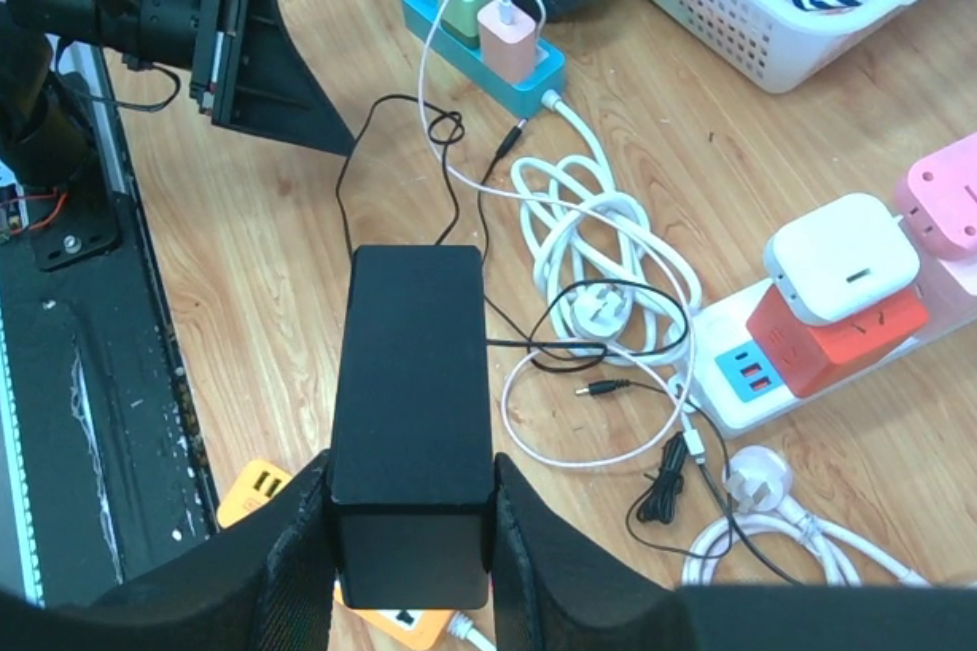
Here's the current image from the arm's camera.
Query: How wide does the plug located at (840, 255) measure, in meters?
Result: 0.068
